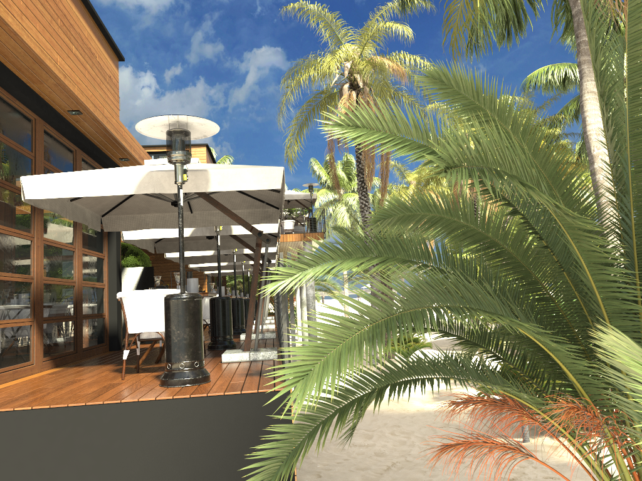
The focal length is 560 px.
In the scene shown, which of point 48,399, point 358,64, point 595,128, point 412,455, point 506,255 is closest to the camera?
point 48,399

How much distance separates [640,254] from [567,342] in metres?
1.15

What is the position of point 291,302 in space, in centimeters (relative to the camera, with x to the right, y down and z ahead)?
(-23, 56, 428)

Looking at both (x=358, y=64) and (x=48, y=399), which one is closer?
(x=48, y=399)

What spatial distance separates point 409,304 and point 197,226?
16.4ft

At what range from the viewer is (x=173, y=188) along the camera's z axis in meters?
5.15

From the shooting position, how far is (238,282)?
38.1m

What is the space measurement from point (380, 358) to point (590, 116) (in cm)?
975

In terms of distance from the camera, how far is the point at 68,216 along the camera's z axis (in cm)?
620

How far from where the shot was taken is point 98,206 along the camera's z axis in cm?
688

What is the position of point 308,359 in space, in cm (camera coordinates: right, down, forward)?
(-6, 61, 263)

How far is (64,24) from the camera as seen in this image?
688cm

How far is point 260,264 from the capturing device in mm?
13007

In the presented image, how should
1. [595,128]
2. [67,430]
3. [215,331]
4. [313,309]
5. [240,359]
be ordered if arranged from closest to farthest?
[67,430] < [240,359] < [215,331] < [595,128] < [313,309]

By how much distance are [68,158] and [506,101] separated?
556cm

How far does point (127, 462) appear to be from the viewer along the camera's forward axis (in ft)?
12.4

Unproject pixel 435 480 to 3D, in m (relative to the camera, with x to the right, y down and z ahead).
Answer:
(1.46, 3.20, 7.11)

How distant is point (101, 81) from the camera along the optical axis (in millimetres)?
8350

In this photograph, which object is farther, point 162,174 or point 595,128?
point 595,128

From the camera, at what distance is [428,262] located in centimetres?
409

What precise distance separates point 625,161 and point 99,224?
616 centimetres

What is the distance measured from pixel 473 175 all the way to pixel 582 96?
9.80 meters

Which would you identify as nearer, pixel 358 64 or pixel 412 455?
pixel 412 455
